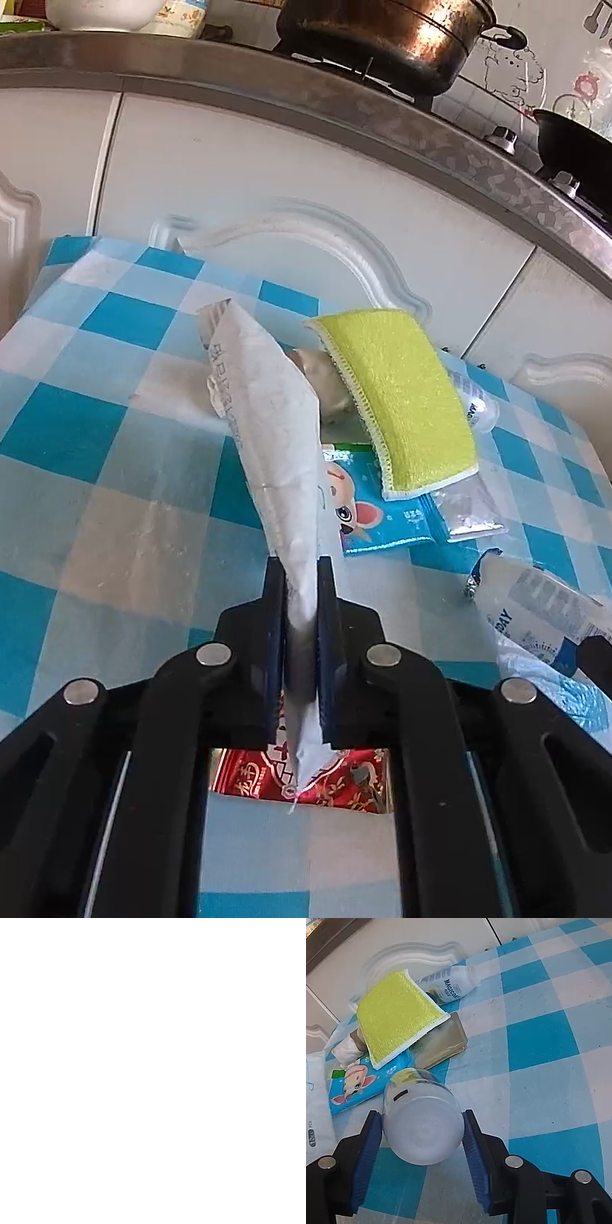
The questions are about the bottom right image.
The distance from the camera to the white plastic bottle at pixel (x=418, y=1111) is 102 mm.
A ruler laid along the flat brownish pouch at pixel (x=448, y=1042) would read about 57 mm.
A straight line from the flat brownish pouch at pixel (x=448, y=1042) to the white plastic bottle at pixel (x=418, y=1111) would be 127 mm long.
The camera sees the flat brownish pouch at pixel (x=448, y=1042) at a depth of 221 mm.
